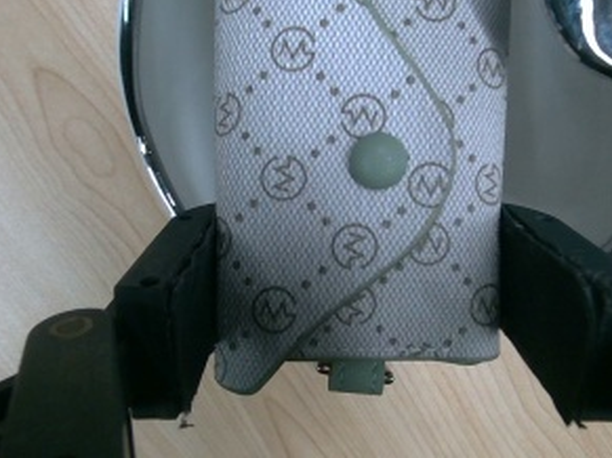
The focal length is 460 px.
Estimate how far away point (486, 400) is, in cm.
23.5
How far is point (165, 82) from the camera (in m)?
0.114
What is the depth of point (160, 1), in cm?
10.0
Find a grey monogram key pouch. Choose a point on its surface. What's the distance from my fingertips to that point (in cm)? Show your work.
Where the fingertips would meet: pixel (355, 232), depth ≈ 11.2 cm
Grey monogram key pouch: pixel (358, 143), depth ≈ 8.3 cm
Ahead = object depth − fingertip depth = 8.3 − 11.2 = -2.9 cm
Right of the fingertips ≈ -0.2 cm
Down from the fingertips ≈ -1.8 cm
Total distance = √(ahead² + right² + down²) = √((-2.9)² + (-0.2)² + (-1.8)²) = 3.4 cm
